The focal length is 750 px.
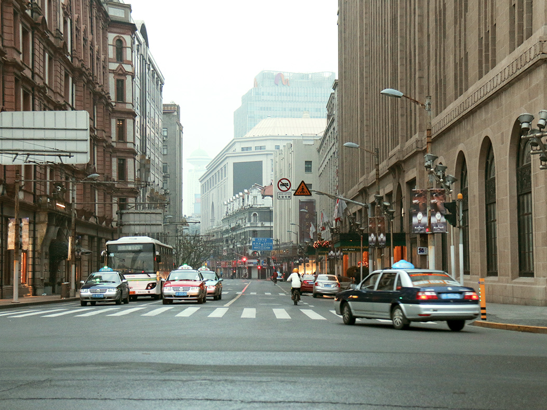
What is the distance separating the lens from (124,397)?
315 inches

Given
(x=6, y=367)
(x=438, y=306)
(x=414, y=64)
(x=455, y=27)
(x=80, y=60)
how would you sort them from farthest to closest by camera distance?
(x=80, y=60)
(x=414, y=64)
(x=455, y=27)
(x=438, y=306)
(x=6, y=367)

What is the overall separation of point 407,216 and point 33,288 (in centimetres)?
2512

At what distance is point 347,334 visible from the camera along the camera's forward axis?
16230 millimetres

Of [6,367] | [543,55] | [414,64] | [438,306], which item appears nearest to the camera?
[6,367]

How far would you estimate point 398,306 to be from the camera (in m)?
18.1

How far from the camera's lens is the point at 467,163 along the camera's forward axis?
120 ft

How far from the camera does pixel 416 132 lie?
47584 mm

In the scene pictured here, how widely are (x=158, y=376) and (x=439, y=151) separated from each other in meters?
35.6

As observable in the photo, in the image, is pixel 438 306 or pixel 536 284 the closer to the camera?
pixel 438 306

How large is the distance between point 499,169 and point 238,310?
12883 millimetres

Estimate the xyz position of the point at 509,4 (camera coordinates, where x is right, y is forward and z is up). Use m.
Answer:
(9.67, 30.72, 8.22)

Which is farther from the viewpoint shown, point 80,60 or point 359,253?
point 359,253

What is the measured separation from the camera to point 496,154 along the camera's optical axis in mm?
31760

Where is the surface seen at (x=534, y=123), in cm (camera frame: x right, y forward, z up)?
(972, 2793, 304)

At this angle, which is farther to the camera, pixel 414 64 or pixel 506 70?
pixel 414 64

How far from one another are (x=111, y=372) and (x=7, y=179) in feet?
113

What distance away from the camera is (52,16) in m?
52.1

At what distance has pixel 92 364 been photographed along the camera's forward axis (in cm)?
1074

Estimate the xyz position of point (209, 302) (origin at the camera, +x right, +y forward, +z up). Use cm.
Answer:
(-293, 3430, -451)

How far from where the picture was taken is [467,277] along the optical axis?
3728 cm

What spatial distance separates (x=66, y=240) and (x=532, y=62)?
35.9 m

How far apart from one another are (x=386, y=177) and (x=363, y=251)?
6.48 metres
